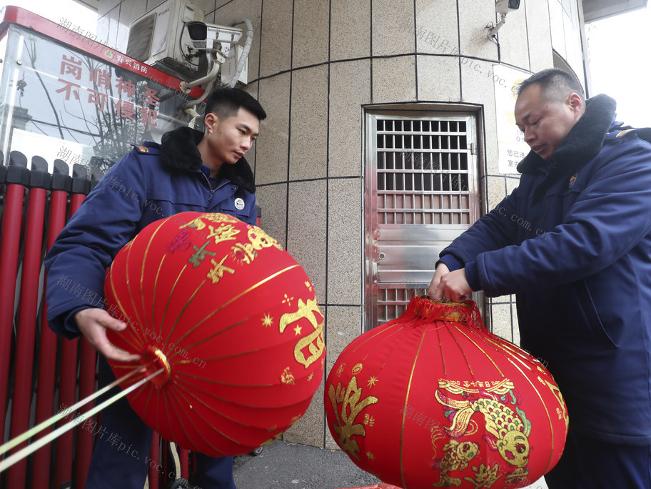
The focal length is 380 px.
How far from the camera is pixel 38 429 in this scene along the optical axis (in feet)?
2.19

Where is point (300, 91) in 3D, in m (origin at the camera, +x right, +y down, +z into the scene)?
(-0.23, -1.39, 3.46)

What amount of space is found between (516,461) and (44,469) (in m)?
2.23

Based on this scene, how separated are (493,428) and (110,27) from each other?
260 inches

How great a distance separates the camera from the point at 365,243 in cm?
319

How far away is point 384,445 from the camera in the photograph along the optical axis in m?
1.06

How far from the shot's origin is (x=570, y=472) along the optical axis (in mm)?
1471

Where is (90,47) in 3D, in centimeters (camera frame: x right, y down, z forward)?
(-215, -179, 344)

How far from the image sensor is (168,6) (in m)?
4.05

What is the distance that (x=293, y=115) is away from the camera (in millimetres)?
3473

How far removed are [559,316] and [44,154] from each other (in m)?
3.79

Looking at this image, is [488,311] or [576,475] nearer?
[576,475]

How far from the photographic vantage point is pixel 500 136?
330 centimetres

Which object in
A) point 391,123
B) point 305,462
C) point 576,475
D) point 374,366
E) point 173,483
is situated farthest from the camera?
point 391,123

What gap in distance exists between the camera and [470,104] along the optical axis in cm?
328

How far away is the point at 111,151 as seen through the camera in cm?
360

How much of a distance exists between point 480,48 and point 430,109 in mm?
709

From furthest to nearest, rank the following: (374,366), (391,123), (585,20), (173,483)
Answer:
(585,20) > (391,123) > (173,483) > (374,366)

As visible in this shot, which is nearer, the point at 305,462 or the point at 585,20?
the point at 305,462

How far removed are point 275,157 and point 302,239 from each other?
82 centimetres

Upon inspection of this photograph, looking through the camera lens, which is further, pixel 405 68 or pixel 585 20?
pixel 585 20

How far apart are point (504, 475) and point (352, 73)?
3.13 metres

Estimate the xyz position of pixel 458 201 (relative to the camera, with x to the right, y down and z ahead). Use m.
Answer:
(1.14, -0.37, 3.30)
